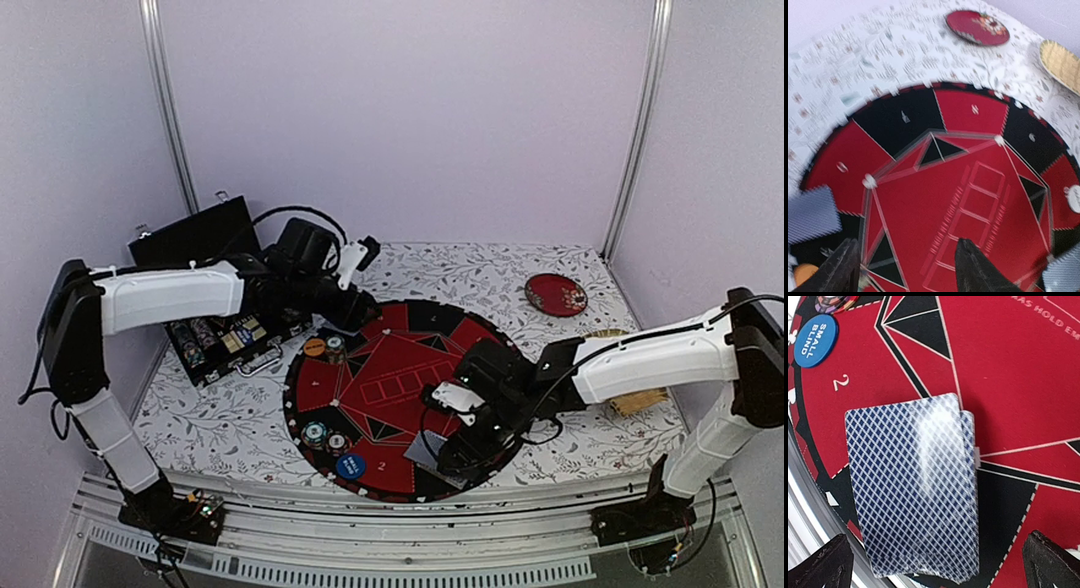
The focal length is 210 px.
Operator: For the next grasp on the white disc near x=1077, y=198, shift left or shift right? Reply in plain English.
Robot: To bring the tool in line with the white disc near x=1077, y=198, nudge it right.
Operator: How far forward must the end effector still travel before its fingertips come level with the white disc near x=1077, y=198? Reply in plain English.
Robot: Along where the gripper points, the separation between its tips and the white disc near x=1077, y=198 is 131 mm.
